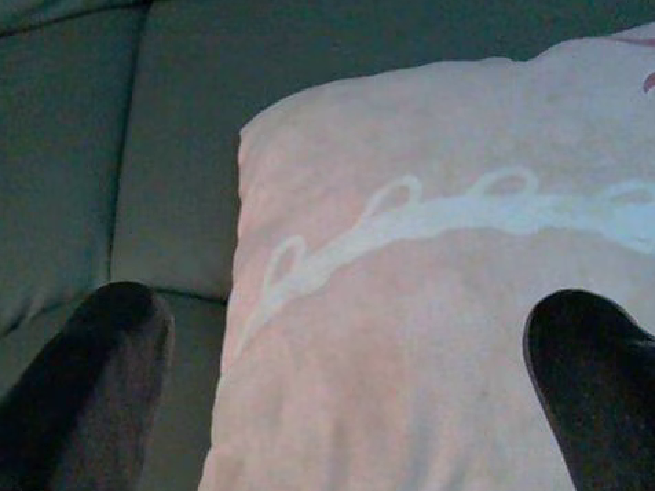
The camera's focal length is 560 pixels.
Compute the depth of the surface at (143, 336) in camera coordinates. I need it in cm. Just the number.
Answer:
8.7
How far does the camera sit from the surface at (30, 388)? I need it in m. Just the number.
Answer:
0.068
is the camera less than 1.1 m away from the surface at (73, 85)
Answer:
Yes
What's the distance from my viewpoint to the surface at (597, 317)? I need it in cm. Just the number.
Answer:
8.9
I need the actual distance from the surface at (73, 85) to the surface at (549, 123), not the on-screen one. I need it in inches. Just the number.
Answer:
15.7
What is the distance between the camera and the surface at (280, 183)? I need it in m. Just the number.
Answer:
0.318
